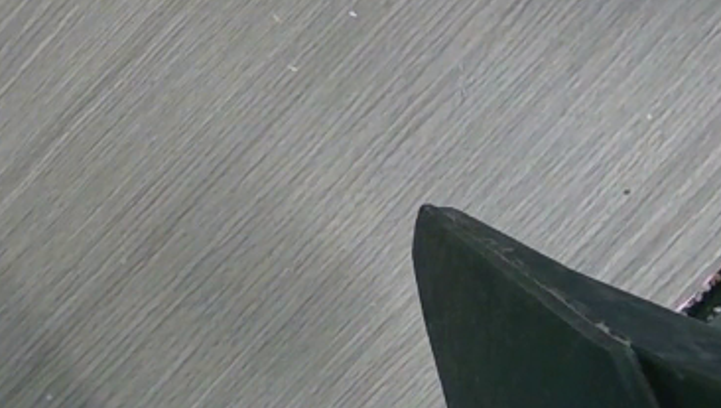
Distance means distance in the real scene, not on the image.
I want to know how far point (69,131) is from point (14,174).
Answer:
3.1 centimeters
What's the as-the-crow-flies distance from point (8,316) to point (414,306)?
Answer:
16.8 centimeters
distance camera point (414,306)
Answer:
35.8 centimeters
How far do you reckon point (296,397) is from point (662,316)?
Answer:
26.3 centimeters
